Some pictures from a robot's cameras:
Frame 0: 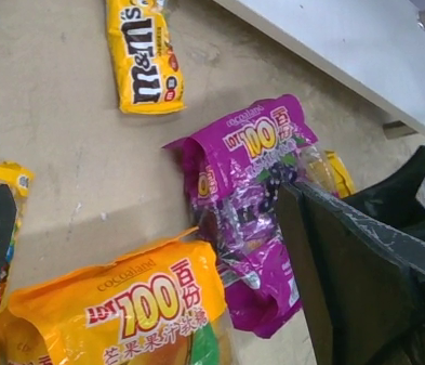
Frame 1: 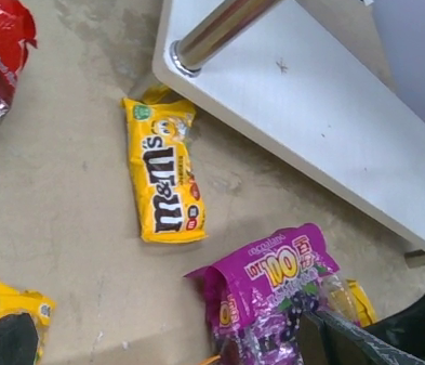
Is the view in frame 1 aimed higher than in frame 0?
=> Yes.
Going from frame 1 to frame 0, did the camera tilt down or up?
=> Down.
